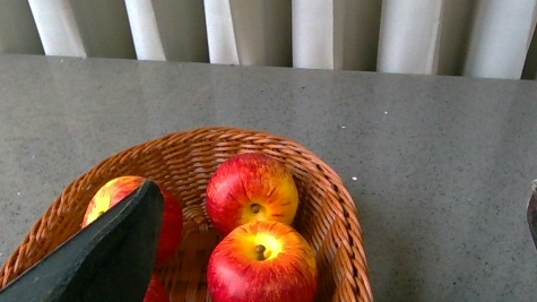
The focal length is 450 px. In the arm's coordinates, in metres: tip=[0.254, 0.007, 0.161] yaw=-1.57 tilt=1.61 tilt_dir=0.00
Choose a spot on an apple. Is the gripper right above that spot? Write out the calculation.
Apple: at (261, 266)
Going straight down, the gripper lands: below the image
Offset right in the image: about -0.029 m
Offset up in the image: about 0.115 m
Image right, in the arm's axes = (cos(yaw), sin(yaw)) = (cos(-1.57), sin(-1.57)) = (0.001, -1.000)
Image up, in the arm's axes = (-sin(yaw), cos(yaw)) = (1.000, 0.001)
Move = offset right * image right + offset up * image up = -0.029 * (0.001, -1.000) + 0.115 * (1.000, 0.001) = (0.115, 0.029) m
New position = tip + move = (0.254, 0.007) + (0.115, 0.029) = (0.369, 0.036) m
Distance to move = sqrt(0.115^2 + 0.029^2) = 0.119 m
Lined up (within 0.02 m)? 0.119 >= 0.02, so no
